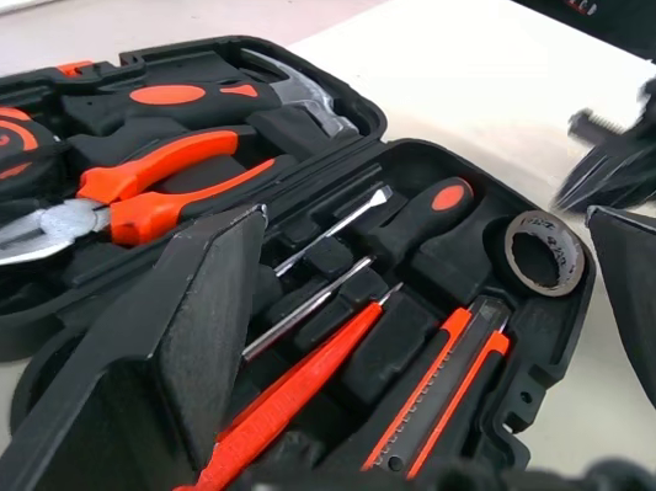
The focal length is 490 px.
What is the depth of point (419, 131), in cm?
36.0
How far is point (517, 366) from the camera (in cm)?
20.1
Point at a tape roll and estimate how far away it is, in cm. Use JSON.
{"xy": [545, 252], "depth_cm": 26.4}
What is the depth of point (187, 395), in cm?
6.5
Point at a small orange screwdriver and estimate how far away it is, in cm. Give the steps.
Pixel: (287, 400)
Edge pixels: (269, 386), (297, 412)
Apparent span = √((297 − 269)² + (412 − 386)²) = 38 px
True span ≈ 1.3 cm
Distance from the camera = focal length × true span / apparent span = 490 × 1.3 / 38 = 16.8 cm
